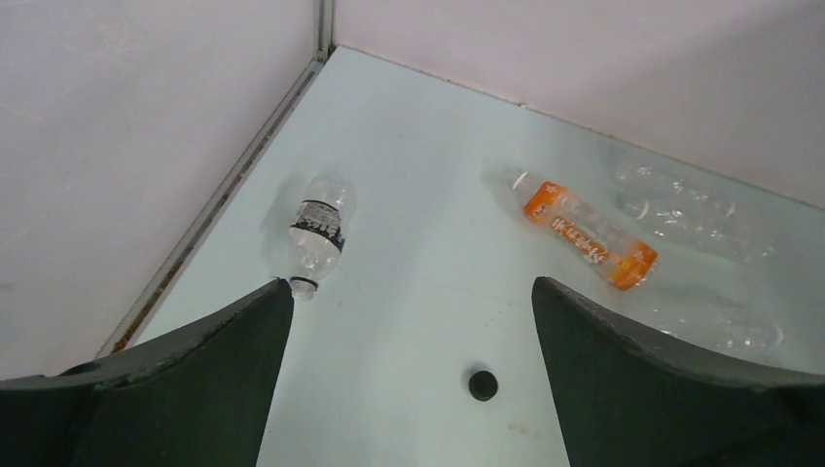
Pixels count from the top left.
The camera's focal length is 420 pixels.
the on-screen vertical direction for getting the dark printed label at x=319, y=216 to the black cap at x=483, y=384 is down
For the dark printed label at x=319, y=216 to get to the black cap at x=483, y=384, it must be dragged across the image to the right.
